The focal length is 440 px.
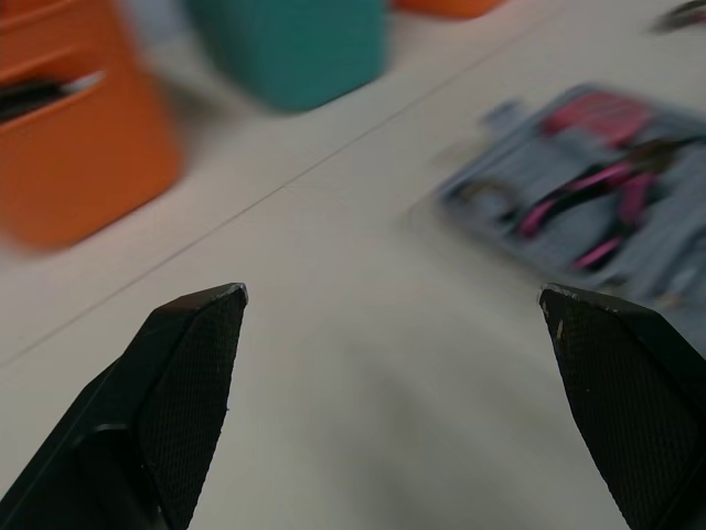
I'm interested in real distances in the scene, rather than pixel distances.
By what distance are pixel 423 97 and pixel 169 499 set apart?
0.42 metres

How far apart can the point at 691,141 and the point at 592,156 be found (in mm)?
69

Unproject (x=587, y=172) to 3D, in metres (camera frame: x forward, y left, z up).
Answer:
(0.298, -0.160, 0.063)

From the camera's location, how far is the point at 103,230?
0.36 metres

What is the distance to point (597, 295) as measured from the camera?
86 mm

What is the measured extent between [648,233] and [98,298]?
1.188ft

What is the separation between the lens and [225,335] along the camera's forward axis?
8.7 centimetres

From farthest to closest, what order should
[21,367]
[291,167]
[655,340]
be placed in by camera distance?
[291,167] → [21,367] → [655,340]

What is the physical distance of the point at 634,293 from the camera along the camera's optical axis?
0.754 ft

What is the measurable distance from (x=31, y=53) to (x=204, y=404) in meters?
0.29

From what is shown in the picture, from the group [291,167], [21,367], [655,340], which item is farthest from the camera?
[291,167]

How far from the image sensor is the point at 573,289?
9.4 centimetres

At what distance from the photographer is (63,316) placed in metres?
0.30

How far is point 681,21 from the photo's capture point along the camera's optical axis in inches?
17.85

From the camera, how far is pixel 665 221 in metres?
0.26

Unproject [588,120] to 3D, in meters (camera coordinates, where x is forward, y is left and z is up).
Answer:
(0.330, -0.179, 0.109)

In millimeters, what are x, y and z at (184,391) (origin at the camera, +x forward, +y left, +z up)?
(67, 26, -20)

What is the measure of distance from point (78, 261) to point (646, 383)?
0.38 m

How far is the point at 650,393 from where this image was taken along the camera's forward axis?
0.06 metres

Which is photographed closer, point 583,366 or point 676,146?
point 583,366

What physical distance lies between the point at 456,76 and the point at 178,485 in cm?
46.4
